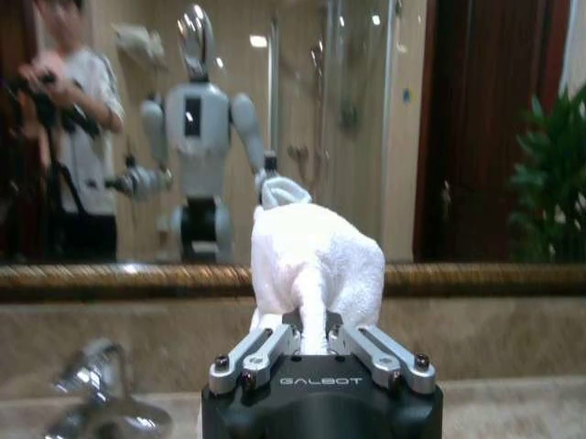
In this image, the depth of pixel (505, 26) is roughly 46.2 in.
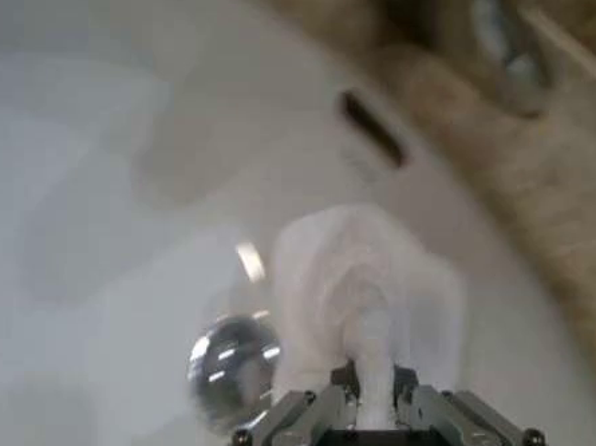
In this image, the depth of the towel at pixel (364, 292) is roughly 8.7 in.
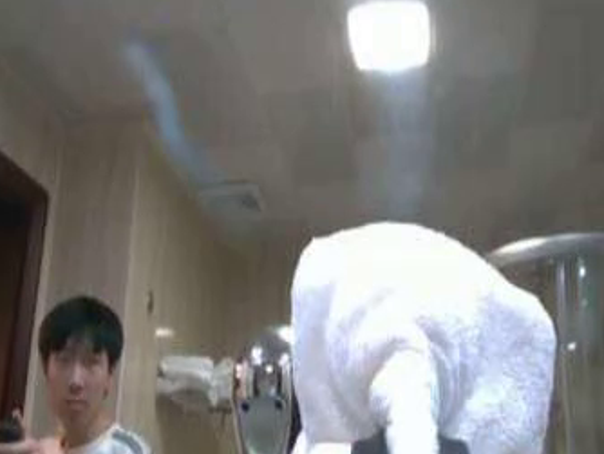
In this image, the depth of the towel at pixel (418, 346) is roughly 7.8 in.
